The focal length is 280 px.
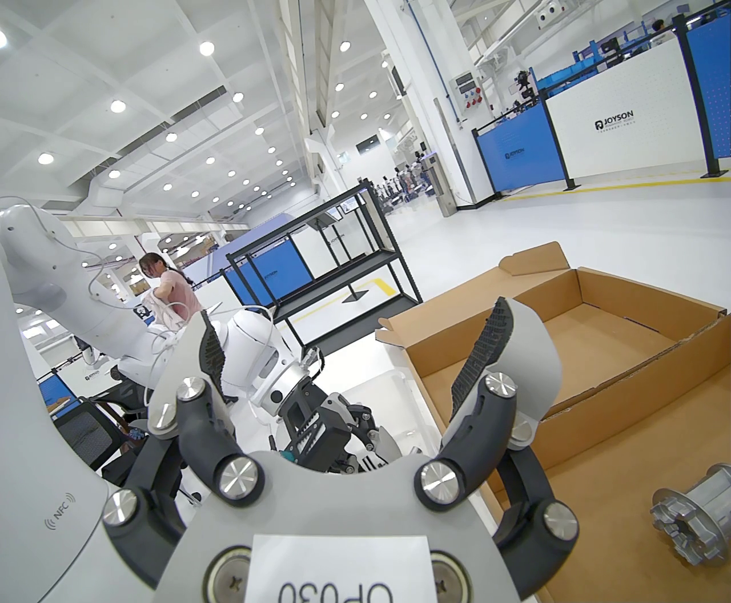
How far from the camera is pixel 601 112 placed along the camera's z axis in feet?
8.06

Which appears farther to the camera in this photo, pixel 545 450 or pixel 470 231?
pixel 470 231

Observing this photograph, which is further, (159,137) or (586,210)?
(159,137)

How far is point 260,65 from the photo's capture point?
412.3 centimetres

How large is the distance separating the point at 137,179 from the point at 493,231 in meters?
5.99

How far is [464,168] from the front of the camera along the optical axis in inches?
154.70

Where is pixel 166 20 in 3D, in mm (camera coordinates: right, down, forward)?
(-1997, -3010, 2789)

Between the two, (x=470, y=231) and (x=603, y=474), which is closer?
(x=603, y=474)

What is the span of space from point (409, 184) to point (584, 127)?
124.02 inches

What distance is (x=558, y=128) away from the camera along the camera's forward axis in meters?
2.96

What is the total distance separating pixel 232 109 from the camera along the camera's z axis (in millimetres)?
4650

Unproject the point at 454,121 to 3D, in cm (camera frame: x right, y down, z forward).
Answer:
(141.5, -238.1, 370.3)

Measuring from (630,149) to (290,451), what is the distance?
382.5 cm

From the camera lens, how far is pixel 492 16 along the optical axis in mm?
4366

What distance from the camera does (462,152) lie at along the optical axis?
152.10 inches

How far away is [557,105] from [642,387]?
3.90m

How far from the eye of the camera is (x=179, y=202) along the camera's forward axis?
19.038ft

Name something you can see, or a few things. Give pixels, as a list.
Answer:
- grey toothed metal hub (691, 519)
